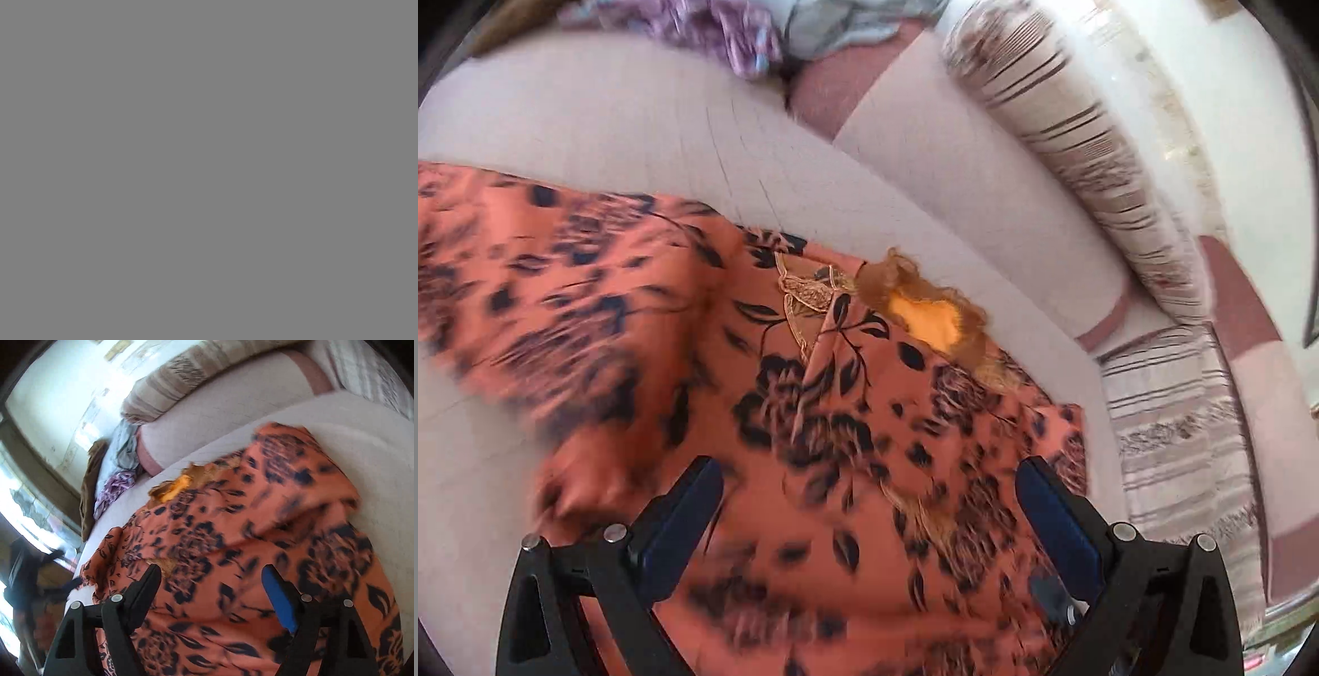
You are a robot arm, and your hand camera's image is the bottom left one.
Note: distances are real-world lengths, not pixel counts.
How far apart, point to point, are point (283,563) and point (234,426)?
45.4 cm
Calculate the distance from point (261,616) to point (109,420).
110.5 cm
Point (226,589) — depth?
14.7 cm
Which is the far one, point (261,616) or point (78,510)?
Point (78,510)
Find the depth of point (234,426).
43.4 cm
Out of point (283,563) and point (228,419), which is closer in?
Point (283,563)
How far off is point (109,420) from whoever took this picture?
67.8 cm
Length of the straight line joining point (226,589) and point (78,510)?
140.1 cm
